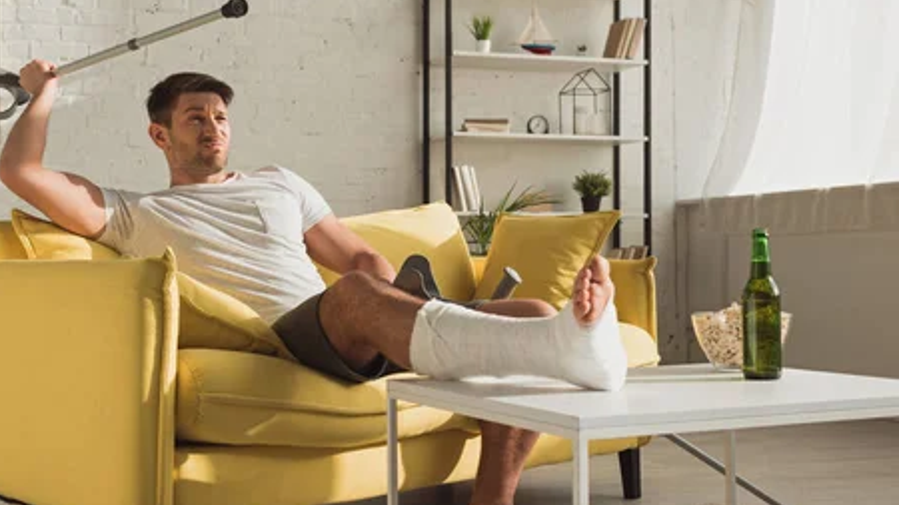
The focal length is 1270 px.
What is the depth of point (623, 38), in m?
6.055
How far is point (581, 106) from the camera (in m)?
6.309
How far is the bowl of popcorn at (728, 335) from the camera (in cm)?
231.4
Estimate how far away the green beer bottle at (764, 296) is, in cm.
215.8
